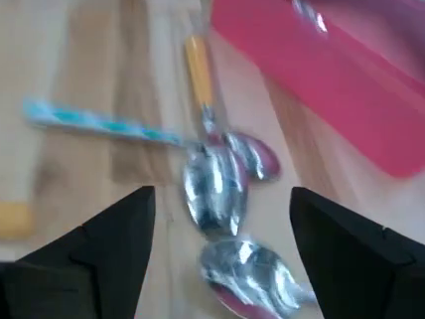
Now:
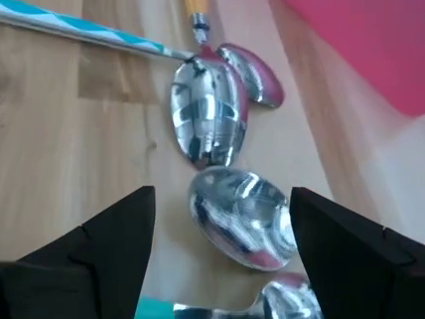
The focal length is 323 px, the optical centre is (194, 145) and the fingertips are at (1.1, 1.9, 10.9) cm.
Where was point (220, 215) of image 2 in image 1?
[225, 278]
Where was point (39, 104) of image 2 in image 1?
[81, 191]
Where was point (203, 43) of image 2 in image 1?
[210, 131]
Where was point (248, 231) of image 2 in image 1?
[249, 290]
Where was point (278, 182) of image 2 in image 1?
[277, 245]
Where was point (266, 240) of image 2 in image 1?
[265, 300]
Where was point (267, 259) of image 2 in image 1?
[266, 316]
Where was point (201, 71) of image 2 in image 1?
[208, 156]
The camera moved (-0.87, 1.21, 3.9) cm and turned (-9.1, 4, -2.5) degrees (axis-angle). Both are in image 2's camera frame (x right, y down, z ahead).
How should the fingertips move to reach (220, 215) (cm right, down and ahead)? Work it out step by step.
Same point in image 1: (225, 278)
Lens distortion: small
With the camera's turn undone = (225, 278) rotated by (9.1, -4, 2.5) degrees = (197, 222)
Shift in x = 197 − 220 = -23 px
Pixels from centre = 197 − 194 = 3 px
Depth = (focal length × move right − pixels from centre × move ahead) ÷ shift = (323 × (-0.87) − 3 × 3.9) ÷ (-23) = (-281.01 − 11.7) ÷ (-23) = -292.71 ÷ (-23) = 12.7 cm
Right of the camera = (x − centre x) × depth ÷ focal length = (220 − 194) × 12.7 ÷ 323 = 1.0 cm
Down from the camera = (y − centre y) × depth ÷ focal length = (215 − 145) × 12.7 ÷ 323 = 2.8 cm
From the fingertips = (right, down, depth) − fingertips = (1.0, 2.8, 12.7) − (1.1, 1.9, 10.9) = (-0.1, 0.9, 1.8) cm
Between the fingers? maybe
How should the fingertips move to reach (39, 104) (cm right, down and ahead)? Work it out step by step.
Same point in image 1: (81, 191)
Lens distortion: small
With the camera's turn undone = (81, 191) rotated by (9.1, -4, 2.5) degrees = (55, 134)
Shift in y = 134 − 104 = 30 px
Pixels from centre = 134 − 145 = -11 px
Depth = (focal length × move down − pixels from centre × move ahead) ÷ shift = (323 × 1.21 − (-11) × 3.9) ÷ 30 = (390.83 − (-42.9)) ÷ 30 = 433.73 ÷ 30 = 14.5 cm
Right of the camera = (x − centre x) × depth ÷ focal length = (39 − 194) × 14.5 ÷ 323 = -7.0 cm
Down from the camera = (y − centre y) × depth ÷ focal length = (104 − 145) × 14.5 ÷ 323 = -1.8 cm
From the fingertips = (right, down, depth) − fingertips = (-7.0, -1.8, 14.5) − (1.1, 1.9, 10.9) = (-8.1, -3.7, 3.6) cm
Between the fingers? no
